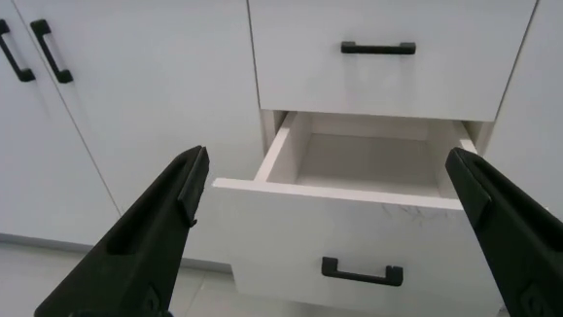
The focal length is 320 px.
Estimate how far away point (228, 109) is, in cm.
54.7
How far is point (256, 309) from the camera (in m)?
0.810
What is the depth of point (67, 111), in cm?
60.7
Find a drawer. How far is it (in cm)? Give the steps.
Pixel: (442, 83)
Endpoints: (256, 60), (514, 60)
Apparent span = 514 − 256 = 258 px
Real span ≈ 37.1 cm
Distance = focal length × real span ÷ apparent span = 320 × 37.1 ÷ 258 = 46.0 cm
